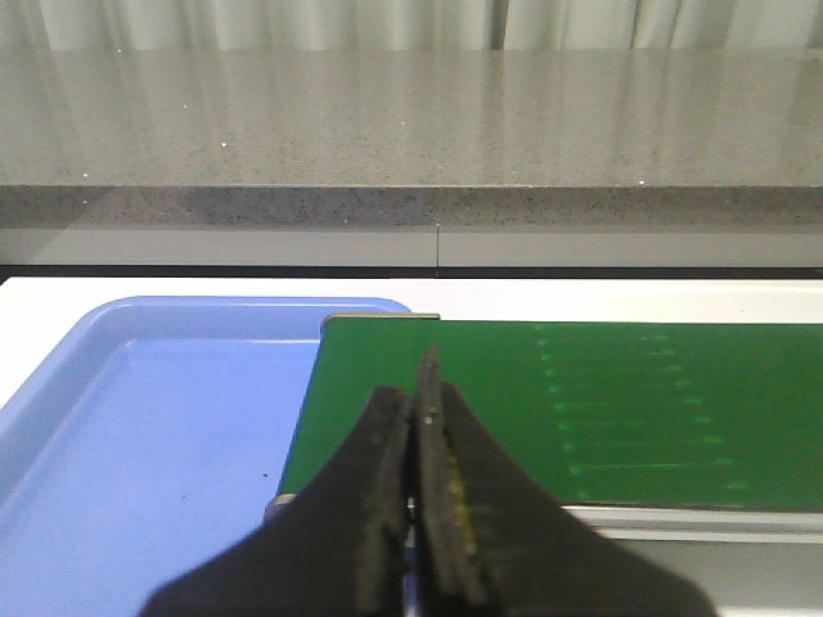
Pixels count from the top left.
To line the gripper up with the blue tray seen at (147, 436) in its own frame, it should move 17.0 cm to the left and 16.9 cm down.
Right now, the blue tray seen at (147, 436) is 35.5 cm from the gripper tips.
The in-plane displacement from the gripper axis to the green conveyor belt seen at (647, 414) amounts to 12.9 cm to the right and 11.3 cm down.
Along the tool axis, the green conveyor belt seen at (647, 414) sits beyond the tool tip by 19.5 cm.
